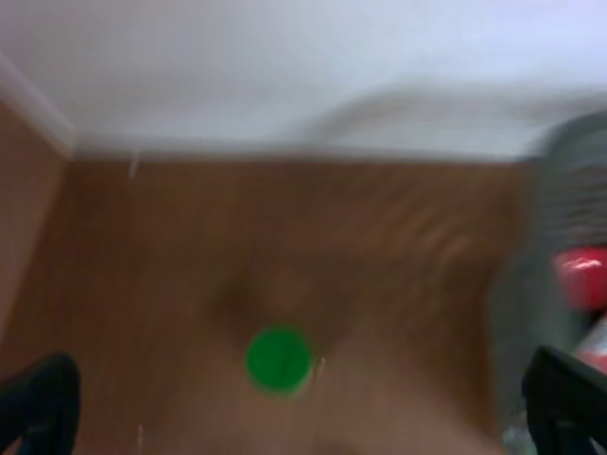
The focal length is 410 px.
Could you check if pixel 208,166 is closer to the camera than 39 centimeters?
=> no
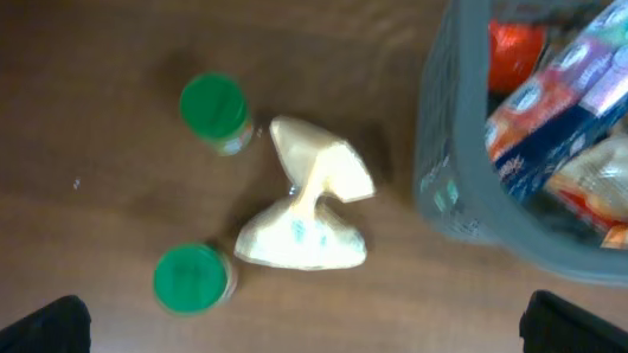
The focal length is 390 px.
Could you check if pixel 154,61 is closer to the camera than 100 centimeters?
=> yes
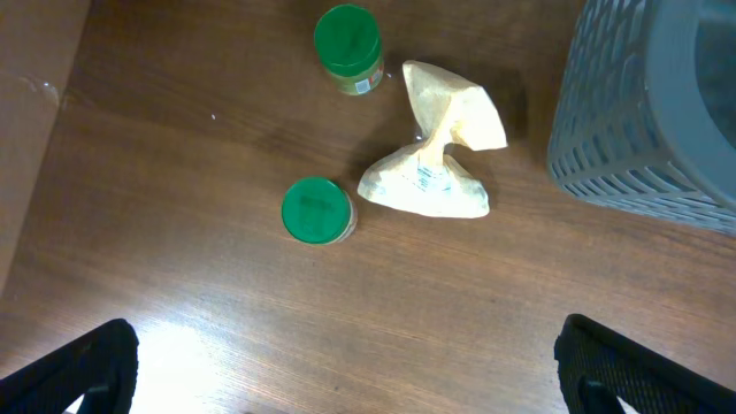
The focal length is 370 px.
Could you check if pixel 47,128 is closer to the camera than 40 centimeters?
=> no
